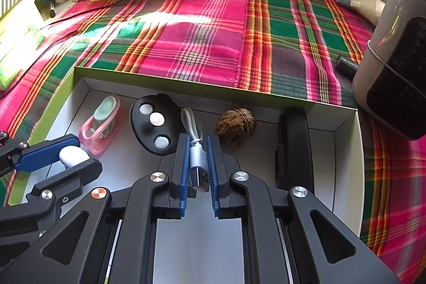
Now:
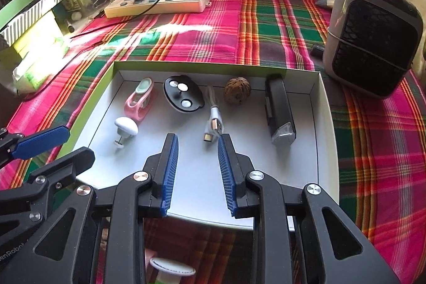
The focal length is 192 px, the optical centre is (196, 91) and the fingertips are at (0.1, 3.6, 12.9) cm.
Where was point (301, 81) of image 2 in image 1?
[329, 116]
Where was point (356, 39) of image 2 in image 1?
[404, 68]
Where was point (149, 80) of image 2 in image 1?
[113, 100]
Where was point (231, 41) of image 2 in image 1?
[235, 41]
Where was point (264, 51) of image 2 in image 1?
[278, 61]
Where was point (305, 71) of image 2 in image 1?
[336, 104]
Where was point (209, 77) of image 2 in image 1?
[198, 100]
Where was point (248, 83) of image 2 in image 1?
[253, 119]
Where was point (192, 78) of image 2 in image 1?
[175, 99]
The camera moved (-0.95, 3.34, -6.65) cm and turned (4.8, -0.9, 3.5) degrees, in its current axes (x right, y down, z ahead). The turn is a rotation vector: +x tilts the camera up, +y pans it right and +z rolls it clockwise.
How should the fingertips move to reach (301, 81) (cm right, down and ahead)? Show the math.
Match in image 1: (329, 116)
Lens distortion: too large to triangulate
Depth ≈ 17.7 cm
Right of the camera ≈ 10.9 cm
Down from the camera ≈ -1.1 cm
From the fingertips = (right, down, depth) - fingertips = (10.9, -1.1, 17.7) - (0.1, 3.6, 12.9) = (10.8, -4.7, 4.8) cm
Would the fingertips close on that exact spot? no
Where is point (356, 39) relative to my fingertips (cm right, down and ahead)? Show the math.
Match in image 1: (404, 68)
Lens distortion: too large to triangulate
Depth ≈ 14.0 cm
Right of the camera ≈ 16.5 cm
Down from the camera ≈ -5.3 cm
From the fingertips = (right, down, depth) - fingertips = (16.5, -5.3, 14.0) - (0.1, 3.6, 12.9) = (16.4, -8.9, 1.1) cm
Would the fingertips close on that exact spot? no
